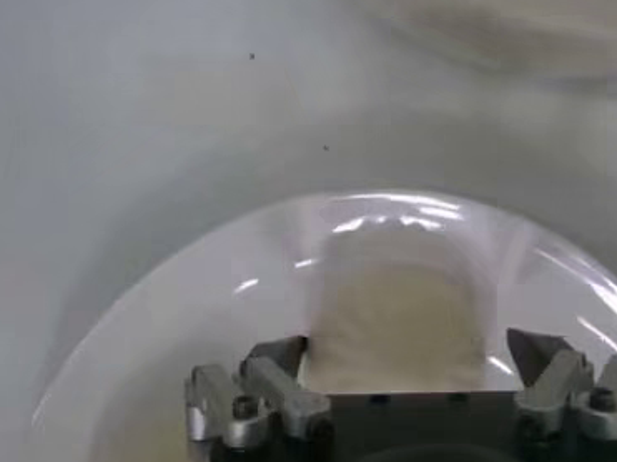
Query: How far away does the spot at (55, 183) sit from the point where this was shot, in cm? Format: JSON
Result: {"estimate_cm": 28.6}
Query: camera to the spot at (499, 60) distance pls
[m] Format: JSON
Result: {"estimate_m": 0.271}
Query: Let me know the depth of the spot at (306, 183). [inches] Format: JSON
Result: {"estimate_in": 10.8}
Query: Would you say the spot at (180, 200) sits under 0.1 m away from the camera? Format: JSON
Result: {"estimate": false}
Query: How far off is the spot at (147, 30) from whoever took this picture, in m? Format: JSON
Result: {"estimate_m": 0.291}
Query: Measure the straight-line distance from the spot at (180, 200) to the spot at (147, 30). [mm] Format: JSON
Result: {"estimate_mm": 89}
